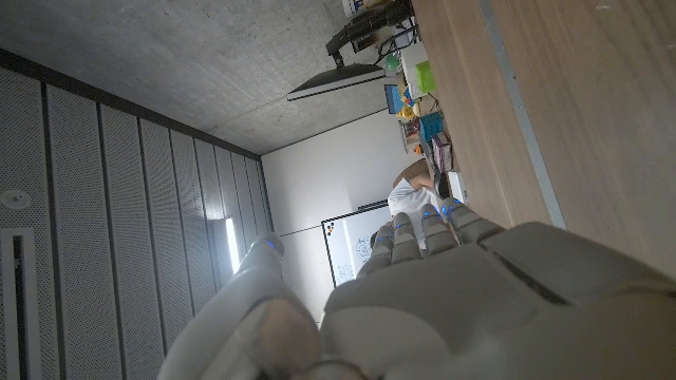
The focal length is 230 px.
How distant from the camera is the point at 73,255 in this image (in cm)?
103.1

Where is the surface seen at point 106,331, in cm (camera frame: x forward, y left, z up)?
(107.8, 107.3, -55.1)

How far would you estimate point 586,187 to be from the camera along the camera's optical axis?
17.2 centimetres

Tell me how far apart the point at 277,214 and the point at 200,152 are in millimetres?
921

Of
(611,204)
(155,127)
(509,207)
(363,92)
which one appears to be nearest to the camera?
(611,204)

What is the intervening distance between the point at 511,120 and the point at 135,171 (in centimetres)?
174.4

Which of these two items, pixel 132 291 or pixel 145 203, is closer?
pixel 132 291

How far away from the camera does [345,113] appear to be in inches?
84.26

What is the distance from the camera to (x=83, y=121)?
3.842 feet

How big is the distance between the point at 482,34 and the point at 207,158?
79.06 inches

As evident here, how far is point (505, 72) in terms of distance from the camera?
0.239 m

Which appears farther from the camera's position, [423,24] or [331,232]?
[331,232]

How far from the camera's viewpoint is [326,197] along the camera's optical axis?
232.3 cm

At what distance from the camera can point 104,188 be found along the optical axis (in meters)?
1.192

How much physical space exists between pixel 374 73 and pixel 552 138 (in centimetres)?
74.3

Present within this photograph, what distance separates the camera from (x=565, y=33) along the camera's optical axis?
157 mm

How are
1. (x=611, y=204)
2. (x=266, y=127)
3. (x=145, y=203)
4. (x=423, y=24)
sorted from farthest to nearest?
(x=266, y=127)
(x=145, y=203)
(x=423, y=24)
(x=611, y=204)

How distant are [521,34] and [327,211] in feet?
7.018

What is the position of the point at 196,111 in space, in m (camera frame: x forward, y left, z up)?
(1.633, 0.992, 0.580)

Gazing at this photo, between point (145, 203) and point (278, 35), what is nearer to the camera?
point (278, 35)

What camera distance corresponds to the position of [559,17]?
16.0cm

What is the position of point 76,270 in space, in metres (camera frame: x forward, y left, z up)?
(1.030, 1.155, -0.279)

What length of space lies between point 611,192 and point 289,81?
5.528 feet
